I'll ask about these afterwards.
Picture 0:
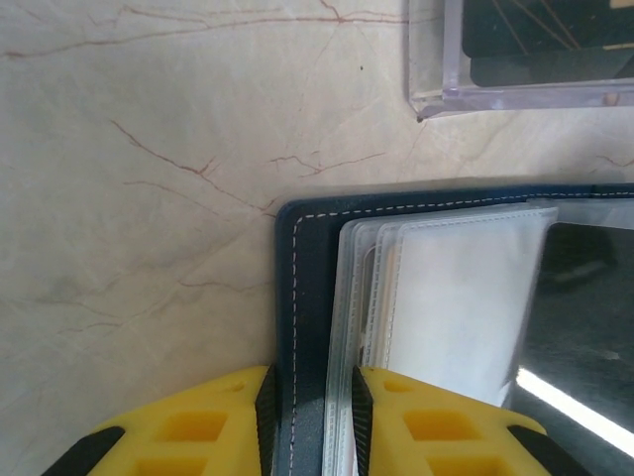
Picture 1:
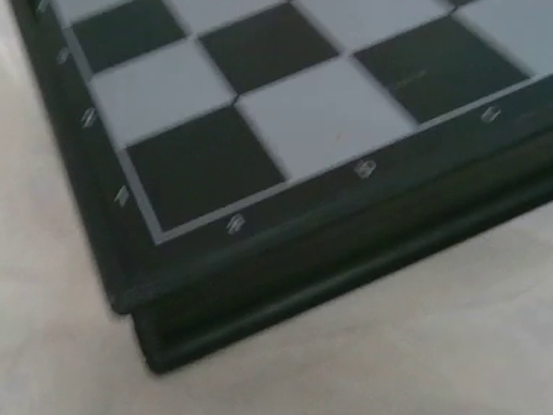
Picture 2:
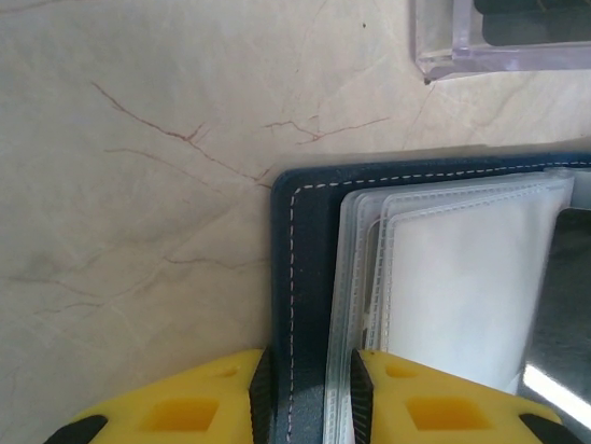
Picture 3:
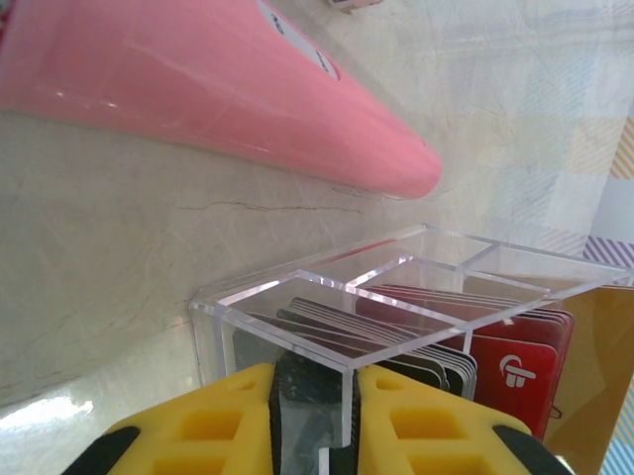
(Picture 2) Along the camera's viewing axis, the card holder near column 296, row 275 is 8.4 centimetres out.
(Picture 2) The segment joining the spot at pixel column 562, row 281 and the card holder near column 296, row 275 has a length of 7.6 centimetres.
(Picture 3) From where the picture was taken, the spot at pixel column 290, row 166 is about 9.7 centimetres away.
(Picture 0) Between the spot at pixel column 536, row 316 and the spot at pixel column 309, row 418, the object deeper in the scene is the spot at pixel column 536, row 316.
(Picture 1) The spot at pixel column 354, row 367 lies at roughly 17.1 centimetres from the camera.
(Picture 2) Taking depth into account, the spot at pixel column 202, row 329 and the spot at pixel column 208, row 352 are 0.6 centimetres apart.
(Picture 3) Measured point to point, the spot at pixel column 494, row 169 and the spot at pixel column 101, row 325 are 22.1 centimetres apart.
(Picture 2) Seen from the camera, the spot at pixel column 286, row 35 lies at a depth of 7.3 centimetres.
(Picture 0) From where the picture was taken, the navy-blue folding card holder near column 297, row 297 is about 8.4 centimetres away.
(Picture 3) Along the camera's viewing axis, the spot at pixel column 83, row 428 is 9.3 centimetres out.
